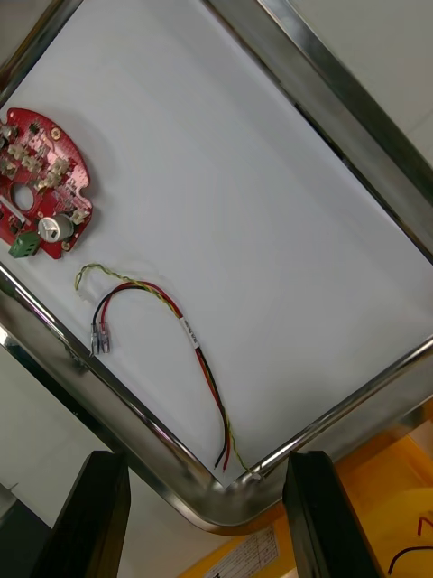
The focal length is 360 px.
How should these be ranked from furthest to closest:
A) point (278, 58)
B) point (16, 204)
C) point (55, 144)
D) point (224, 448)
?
point (224, 448), point (16, 204), point (55, 144), point (278, 58)

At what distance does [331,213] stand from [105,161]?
146mm

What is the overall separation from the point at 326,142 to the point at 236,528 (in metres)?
0.26

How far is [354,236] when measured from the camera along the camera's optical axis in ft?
0.73

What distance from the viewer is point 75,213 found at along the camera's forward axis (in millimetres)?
221

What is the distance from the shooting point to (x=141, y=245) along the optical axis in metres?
0.24

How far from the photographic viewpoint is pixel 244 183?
221 mm

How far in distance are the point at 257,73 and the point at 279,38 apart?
2.8 centimetres

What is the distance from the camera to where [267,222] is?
0.738 ft

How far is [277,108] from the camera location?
0.689 feet

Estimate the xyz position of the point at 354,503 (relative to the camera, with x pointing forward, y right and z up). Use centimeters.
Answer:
(21.1, 8.7, -12.8)

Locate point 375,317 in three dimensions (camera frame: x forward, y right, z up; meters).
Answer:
(0.231, 0.109, -0.019)

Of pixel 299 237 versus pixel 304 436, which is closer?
pixel 299 237

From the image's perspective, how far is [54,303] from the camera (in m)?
0.26

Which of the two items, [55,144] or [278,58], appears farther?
[55,144]

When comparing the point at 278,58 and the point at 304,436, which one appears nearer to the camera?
the point at 278,58

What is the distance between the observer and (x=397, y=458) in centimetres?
22.6

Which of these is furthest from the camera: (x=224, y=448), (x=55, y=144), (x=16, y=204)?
(x=224, y=448)

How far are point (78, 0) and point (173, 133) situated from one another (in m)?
0.09

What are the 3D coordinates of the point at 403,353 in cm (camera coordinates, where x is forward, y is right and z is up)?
(23.5, 12.9, -4.3)

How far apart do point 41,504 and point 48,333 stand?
0.16 metres

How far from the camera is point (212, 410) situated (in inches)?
10.20

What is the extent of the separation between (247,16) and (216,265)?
0.14 m
